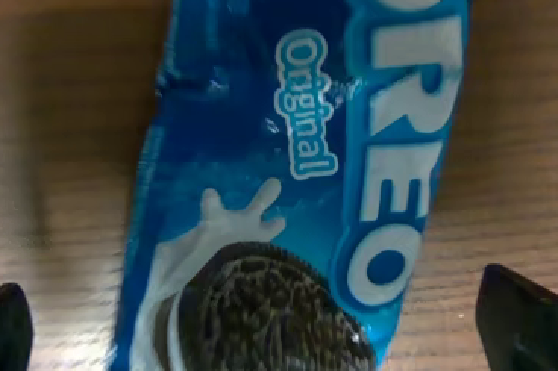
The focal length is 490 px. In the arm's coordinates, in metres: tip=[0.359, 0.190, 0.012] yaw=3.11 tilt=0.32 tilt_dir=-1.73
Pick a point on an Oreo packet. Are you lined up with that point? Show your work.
Oreo packet: pixel (311, 70)
Going straight down, the gripper lands at: (240, 322)
Error right in the picture ≈ 0.012 m
Error up in the picture ≈ 0.047 m
Picture right, in the arm's axes = (cos(yaw), sin(yaw)) = (cos(3.11), sin(3.11)) = (-1.000, 0.032)
Picture up, in the arm's axes = (-sin(yaw), cos(yaw)) = (-0.032, -1.000)
Move = error right · picture right + error up · picture up = 0.012 · (-1.000, 0.032) + 0.047 · (-0.032, -1.000) = (-0.014, -0.047) m
Goal = tip + move = (0.359, 0.190) + (-0.014, -0.047) = (0.345, 0.143) m
Length of the move = √((-0.014)² + (-0.047)²) = 0.049 m
Lined up (within 0.02 m)? 0.049 ≥ 0.02, so no
